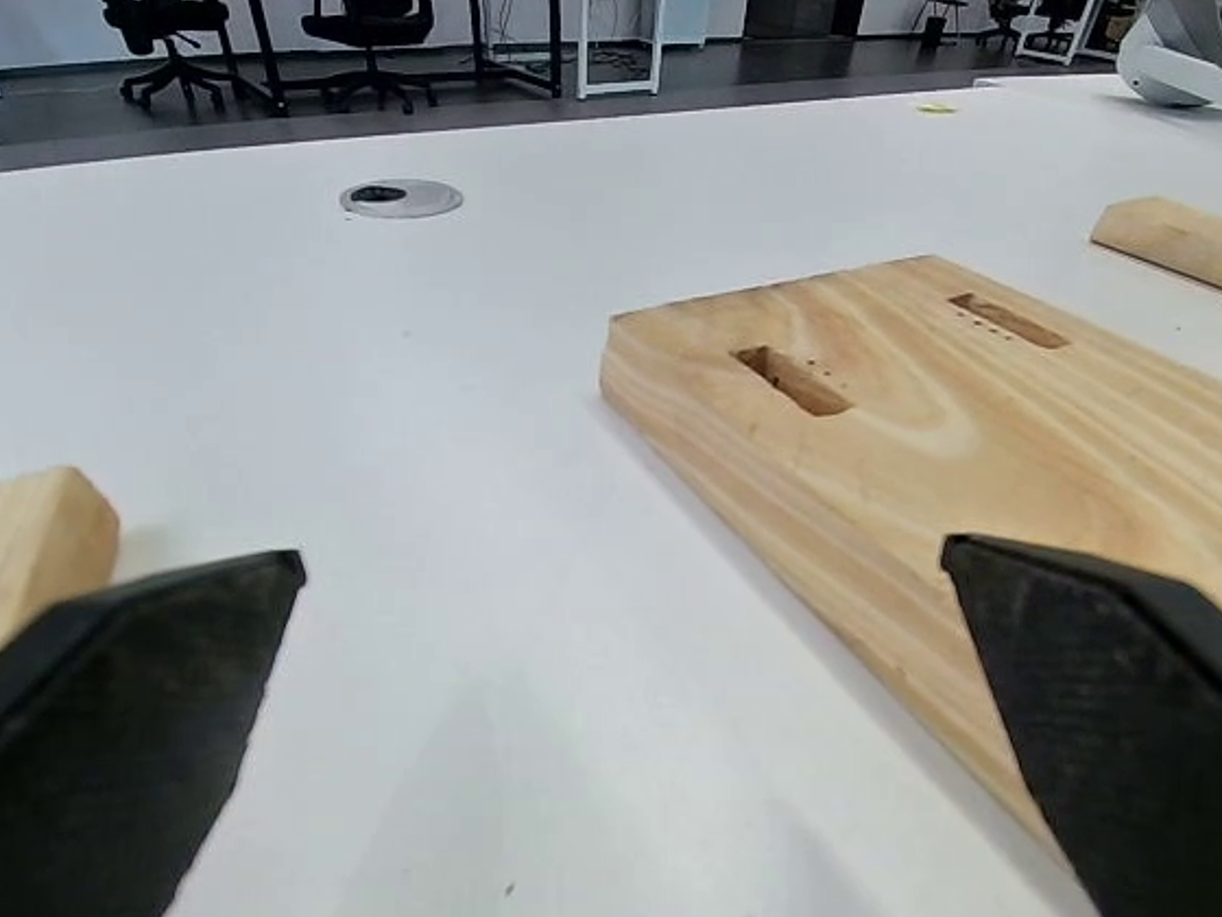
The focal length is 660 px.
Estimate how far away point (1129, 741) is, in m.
0.064
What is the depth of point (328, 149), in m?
0.424
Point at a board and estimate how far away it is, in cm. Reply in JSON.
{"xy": [1179, 239], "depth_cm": 33.6}
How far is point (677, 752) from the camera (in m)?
0.134
